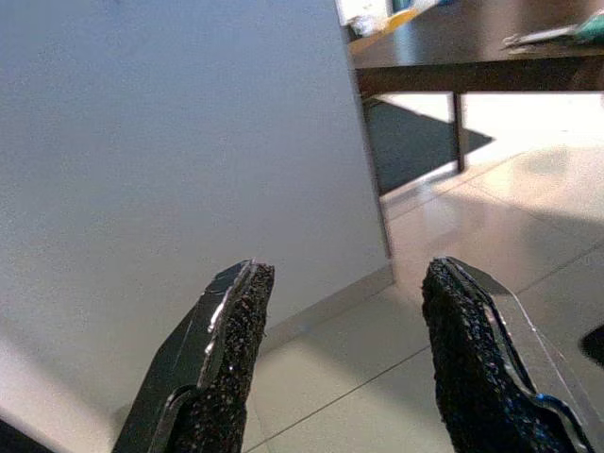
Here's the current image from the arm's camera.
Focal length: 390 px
In camera coordinates, pixel <440, 19> has a depth of one hundred one centimetres.
From the camera's viewpoint, the closer of pixel <464, 310> and pixel <319, 47> is pixel <464, 310>.
Pixel <497, 315> has a depth from the camera of eight centimetres.
Measured from the camera, pixel <379, 407> sits behind pixel <478, 397> by eighty-one centimetres.
Pixel <456, 276> has a depth from the camera of nine centimetres.
A straight line from pixel <319, 47> to pixel <440, 19> would be forty-one centimetres long.
